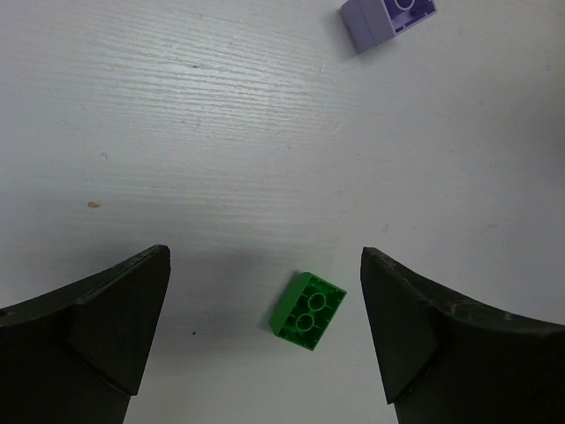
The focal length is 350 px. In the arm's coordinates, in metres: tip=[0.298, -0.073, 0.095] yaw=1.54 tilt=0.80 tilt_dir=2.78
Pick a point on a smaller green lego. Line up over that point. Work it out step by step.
Smaller green lego: pixel (311, 300)
Spot straight below the gripper: (229, 224)
Gap right in the image ≈ 0.053 m
Gap up in the image ≈ -0.054 m
Image right, in the arm's axes = (cos(yaw), sin(yaw)) = (cos(1.54), sin(1.54)) = (0.031, 1.000)
Image up, in the arm's axes = (-sin(yaw), cos(yaw)) = (-1.000, 0.031)
Move = gap right · image right + gap up · image up = 0.053 · (0.031, 1.000) + (-0.054) · (-1.000, 0.031) = (0.056, 0.051) m
Goal = tip + move = (0.298, -0.073) + (0.056, 0.051) = (0.354, -0.022) m
Length of the move = √(0.056² + 0.051²) = 0.076 m
Already lined up (within 0.02 m)? 0.076 ≥ 0.02, so no
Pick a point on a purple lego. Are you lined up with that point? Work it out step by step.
Purple lego: pixel (373, 21)
Spot straight below the gripper: (229, 224)
Gap right in the image ≈ 0.079 m
Gap up in the image ≈ 0.121 m
Image right, in the arm's axes = (cos(yaw), sin(yaw)) = (cos(1.54), sin(1.54)) = (0.031, 1.000)
Image up, in the arm's axes = (-sin(yaw), cos(yaw)) = (-1.000, 0.031)
Move = gap right · image right + gap up · image up = 0.079 · (0.031, 1.000) + 0.121 · (-1.000, 0.031) = (-0.119, 0.083) m
Goal = tip + move = (0.298, -0.073) + (-0.119, 0.083) = (0.179, 0.010) m
Length of the move = √((-0.119)² + 0.083²) = 0.145 m
Lined up (within 0.02 m)? 0.145 ≥ 0.02, so no
